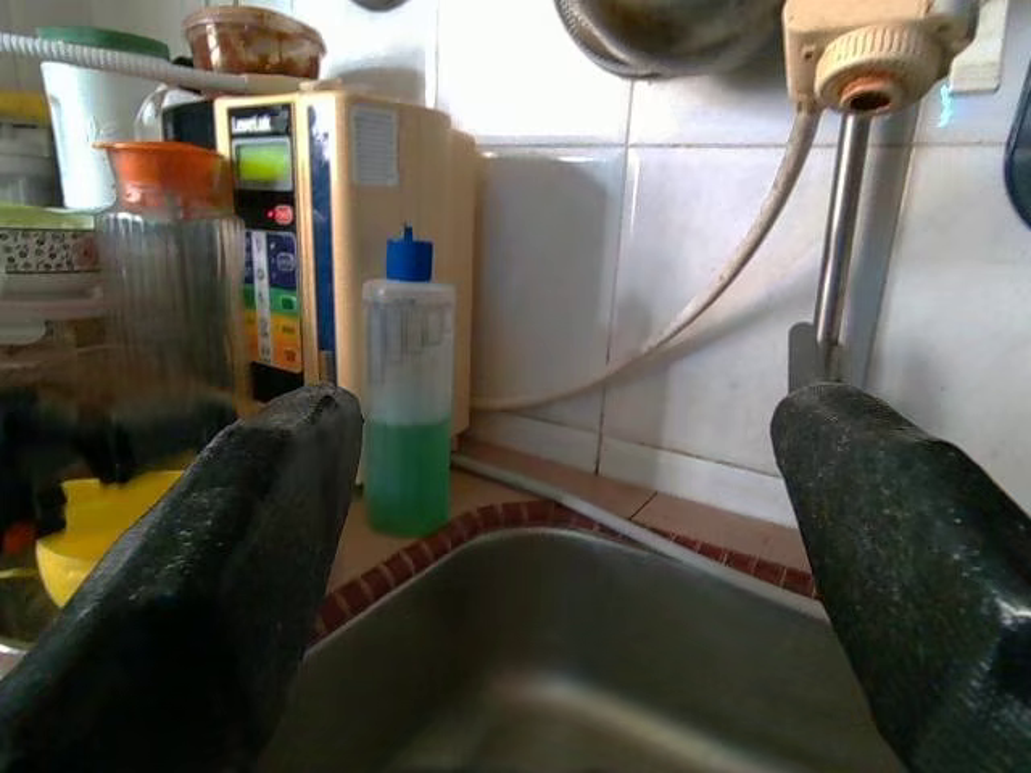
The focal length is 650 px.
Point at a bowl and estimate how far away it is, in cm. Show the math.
Position in the image: (242, 39)
Edge pixels: (186, 36), (324, 45)
Size in the image = sqrt((324 - 186)^2 + (45 - 36)^2) = 138 px
Physical size ≈ 11.1 cm
Distance from the camera = focal length * physical size / size in the image = 650 * 11.1 / 138 = 52.3 cm
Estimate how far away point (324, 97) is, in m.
0.414
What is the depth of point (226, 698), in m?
0.060
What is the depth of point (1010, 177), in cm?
38.3
